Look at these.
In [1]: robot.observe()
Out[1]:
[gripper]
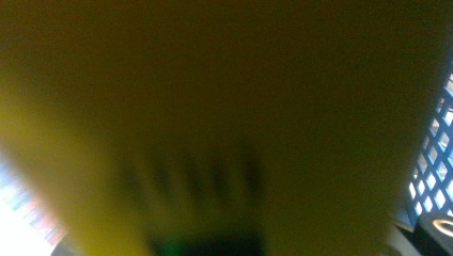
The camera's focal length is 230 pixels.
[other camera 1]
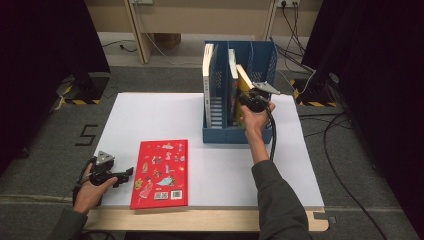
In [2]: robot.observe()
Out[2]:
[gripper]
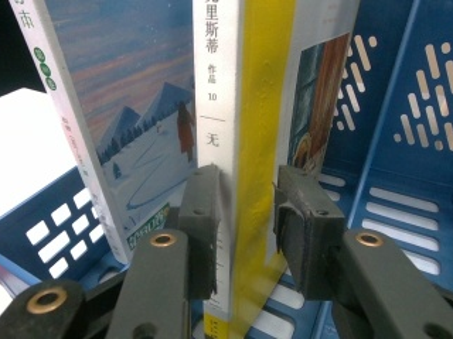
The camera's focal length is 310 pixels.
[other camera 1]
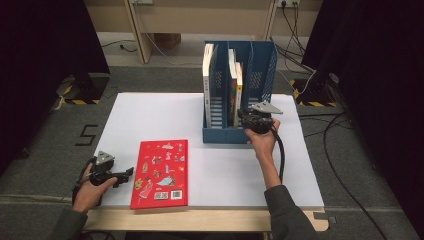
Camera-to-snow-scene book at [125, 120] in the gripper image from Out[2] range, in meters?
Approximately 0.19 m.

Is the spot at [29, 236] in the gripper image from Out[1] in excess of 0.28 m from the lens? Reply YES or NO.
NO

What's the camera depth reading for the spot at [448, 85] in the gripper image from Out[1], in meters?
Estimated at 0.16 m.

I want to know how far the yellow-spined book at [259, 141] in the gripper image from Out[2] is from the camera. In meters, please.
Maybe 0.12 m.

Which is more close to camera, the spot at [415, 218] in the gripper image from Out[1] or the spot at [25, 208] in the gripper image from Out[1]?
Pretty sure it's the spot at [25, 208] in the gripper image from Out[1].

